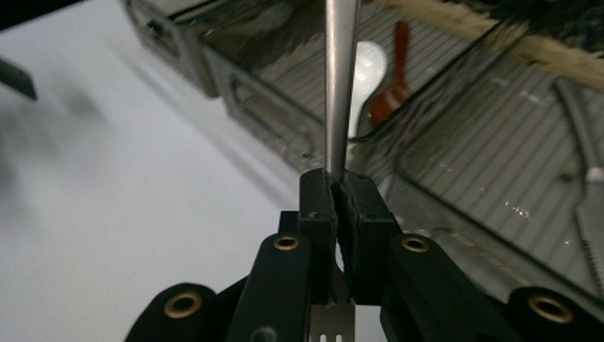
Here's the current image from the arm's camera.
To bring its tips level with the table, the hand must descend 100 millimetres.
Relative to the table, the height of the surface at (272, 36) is 31 millimetres.
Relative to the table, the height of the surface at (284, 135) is 32 millimetres.
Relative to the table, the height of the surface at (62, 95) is 0 millimetres.
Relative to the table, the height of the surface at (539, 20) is 30 millimetres.
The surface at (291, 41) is 17 millimetres above the table.
